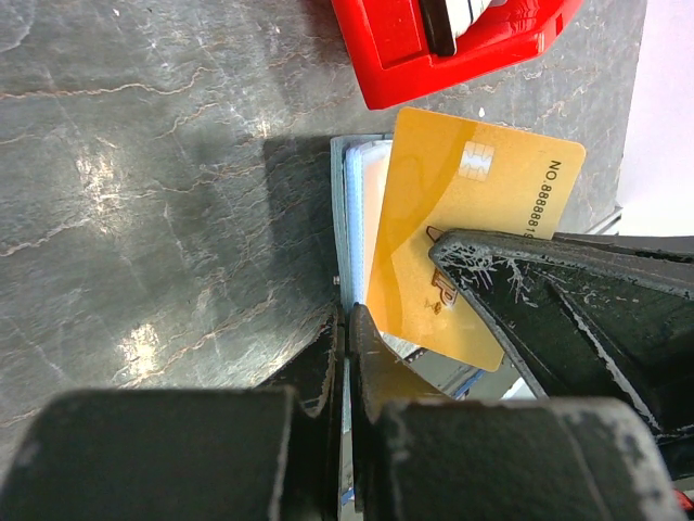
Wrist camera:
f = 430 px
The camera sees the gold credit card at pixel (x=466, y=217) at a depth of 13.5 centimetres.
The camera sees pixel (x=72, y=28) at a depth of 11.5 centimetres.
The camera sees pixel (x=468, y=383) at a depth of 35.5 centimetres.
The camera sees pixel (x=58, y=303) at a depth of 12.5 centimetres.
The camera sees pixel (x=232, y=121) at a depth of 15.5 centimetres.
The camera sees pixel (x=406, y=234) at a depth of 14.5 centimetres.
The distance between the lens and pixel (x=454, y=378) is 33.5 centimetres.
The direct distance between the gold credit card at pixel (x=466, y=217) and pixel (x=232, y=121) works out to 9.1 centimetres.
